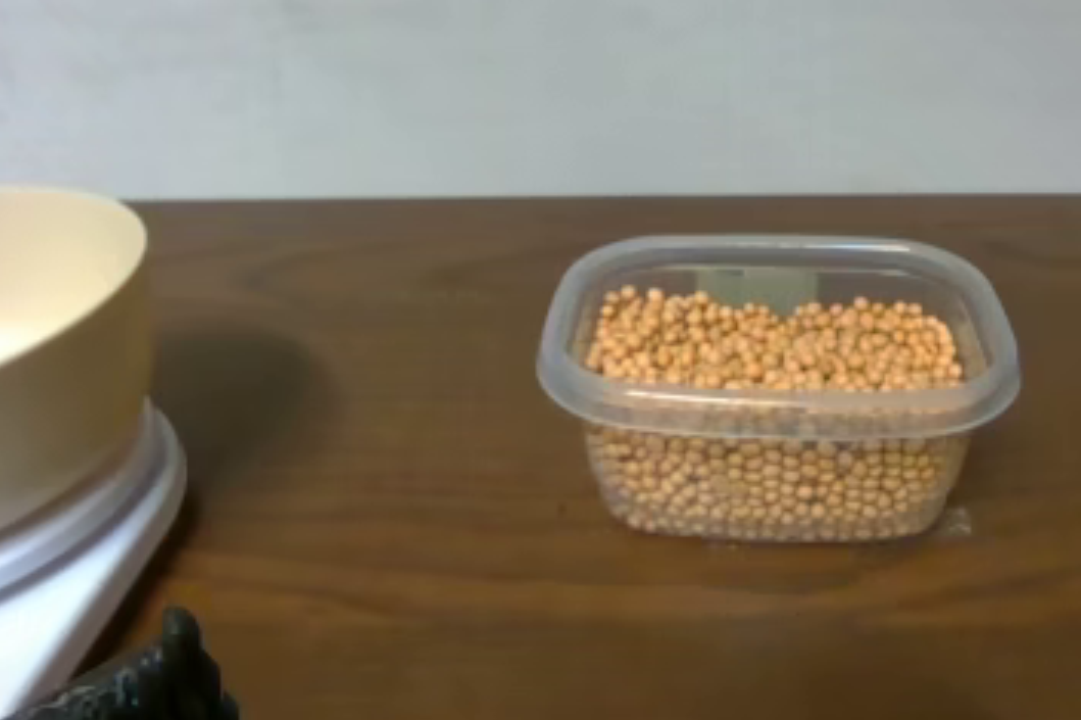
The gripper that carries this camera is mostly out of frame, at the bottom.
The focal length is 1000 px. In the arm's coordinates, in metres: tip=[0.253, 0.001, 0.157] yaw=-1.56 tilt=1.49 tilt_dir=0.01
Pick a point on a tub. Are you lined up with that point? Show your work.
Tub: pixel (776, 396)
Spot straight below the gripper: below the picture
Offset right in the picture ≈ 0.024 m
Offset up in the picture ≈ 0.191 m
Picture right, in the arm's axes = (cos(yaw), sin(yaw)) = (cos(-1.56), sin(-1.56)) = (0.011, -1.000)
Picture up, in the arm's axes = (-sin(yaw), cos(yaw)) = (1.000, 0.011)
Move = offset right · picture right + offset up · picture up = 0.024 · (0.011, -1.000) + 0.191 · (1.000, 0.011) = (0.191, -0.022) m
New position = tip + move = (0.253, 0.001) + (0.191, -0.022) = (0.444, -0.021) m
Length of the move = √(0.191² + (-0.022)²) = 0.192 m
Lined up (within 0.02 m)? 0.192 ≥ 0.02, so no
